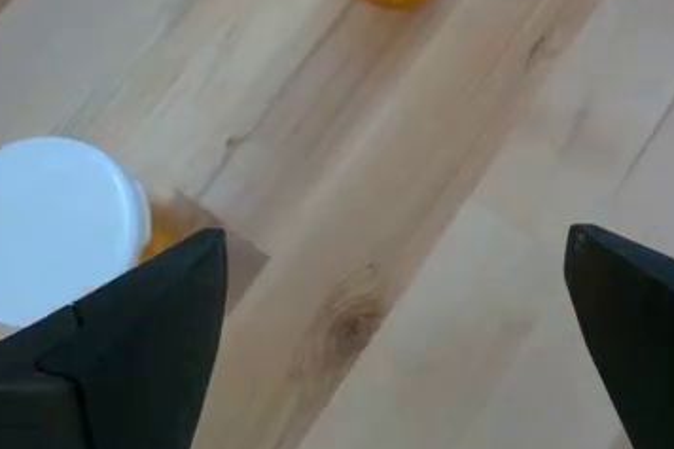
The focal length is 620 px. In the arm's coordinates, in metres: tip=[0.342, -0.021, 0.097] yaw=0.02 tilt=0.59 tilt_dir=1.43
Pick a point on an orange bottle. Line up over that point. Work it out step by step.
Orange bottle: at (40, 228)
Spot straight below the gripper: (339, 273)
Gap right in the image: about -0.076 m
Gap up in the image: about 0.008 m
Image right, in the arm's axes = (cos(yaw), sin(yaw)) = (cos(0.02), sin(0.02)) = (1.000, 0.020)
Image up, in the arm's axes = (-sin(yaw), cos(yaw)) = (-0.020, 1.000)
Move = gap right * image right + gap up * image up = -0.076 * (1.000, 0.020) + 0.008 * (-0.020, 1.000) = (-0.076, 0.006) m
Target = tip + move = (0.342, -0.021) + (-0.076, 0.006) = (0.266, -0.015) m
Length of the move = sqrt((-0.076)^2 + 0.006^2) = 0.076 m
Lined up before moving (within 0.02 m)? 0.076 >= 0.02, so no
